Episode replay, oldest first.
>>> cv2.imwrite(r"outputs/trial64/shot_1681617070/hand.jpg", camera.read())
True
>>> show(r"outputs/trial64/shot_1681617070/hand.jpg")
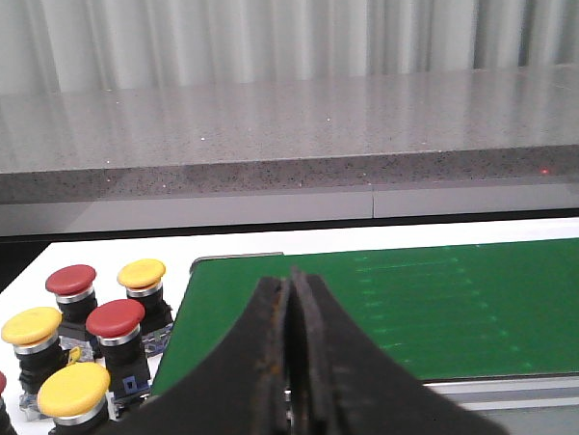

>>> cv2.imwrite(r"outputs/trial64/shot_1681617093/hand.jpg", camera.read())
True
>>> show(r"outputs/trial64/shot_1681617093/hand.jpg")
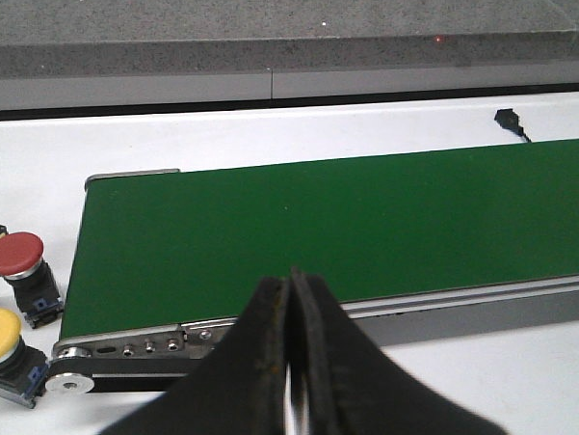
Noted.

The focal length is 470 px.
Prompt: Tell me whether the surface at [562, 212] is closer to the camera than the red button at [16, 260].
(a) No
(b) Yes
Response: a

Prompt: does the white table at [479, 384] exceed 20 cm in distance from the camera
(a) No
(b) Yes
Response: b

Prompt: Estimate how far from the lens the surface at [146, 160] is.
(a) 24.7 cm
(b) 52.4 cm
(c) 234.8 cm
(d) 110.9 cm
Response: b

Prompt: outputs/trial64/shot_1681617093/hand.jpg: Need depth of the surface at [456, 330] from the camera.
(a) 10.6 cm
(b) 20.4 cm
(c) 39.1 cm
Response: c

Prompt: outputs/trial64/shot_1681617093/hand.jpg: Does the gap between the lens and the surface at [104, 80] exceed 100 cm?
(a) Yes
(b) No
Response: b

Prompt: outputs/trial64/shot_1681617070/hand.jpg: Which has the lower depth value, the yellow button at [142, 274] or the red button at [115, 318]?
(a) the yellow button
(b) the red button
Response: b

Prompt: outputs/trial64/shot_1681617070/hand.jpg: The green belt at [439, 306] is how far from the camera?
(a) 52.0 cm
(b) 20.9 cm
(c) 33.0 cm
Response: c

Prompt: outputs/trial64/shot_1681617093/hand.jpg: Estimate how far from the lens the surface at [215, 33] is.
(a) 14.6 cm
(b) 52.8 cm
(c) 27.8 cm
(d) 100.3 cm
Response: b

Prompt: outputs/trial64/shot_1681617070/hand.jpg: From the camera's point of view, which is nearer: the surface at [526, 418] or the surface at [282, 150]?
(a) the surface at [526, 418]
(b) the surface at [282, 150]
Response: a

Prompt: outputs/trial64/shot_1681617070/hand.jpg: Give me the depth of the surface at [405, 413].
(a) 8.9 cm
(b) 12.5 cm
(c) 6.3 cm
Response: c

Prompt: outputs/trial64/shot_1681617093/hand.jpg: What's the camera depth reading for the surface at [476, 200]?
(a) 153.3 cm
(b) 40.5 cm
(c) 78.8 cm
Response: b

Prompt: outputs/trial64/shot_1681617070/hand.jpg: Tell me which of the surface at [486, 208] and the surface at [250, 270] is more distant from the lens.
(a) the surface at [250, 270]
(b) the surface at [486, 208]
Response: b

